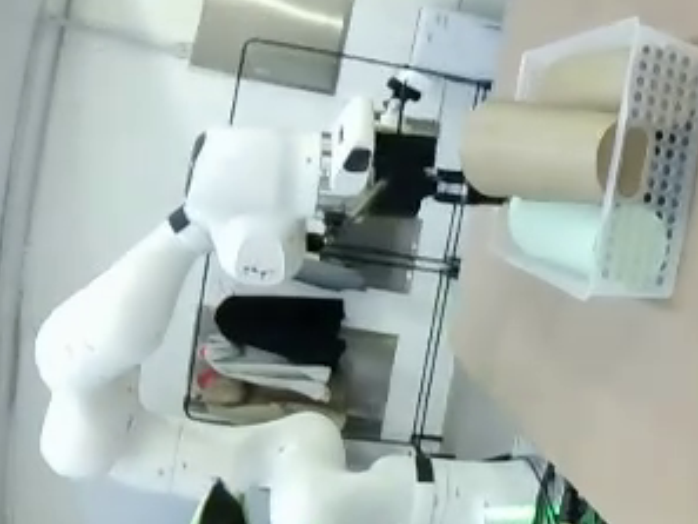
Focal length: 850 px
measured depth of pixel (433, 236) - 4.450 metres
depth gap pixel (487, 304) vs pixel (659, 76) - 0.560 metres
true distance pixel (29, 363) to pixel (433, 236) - 2.253 metres
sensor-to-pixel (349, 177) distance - 0.790 metres
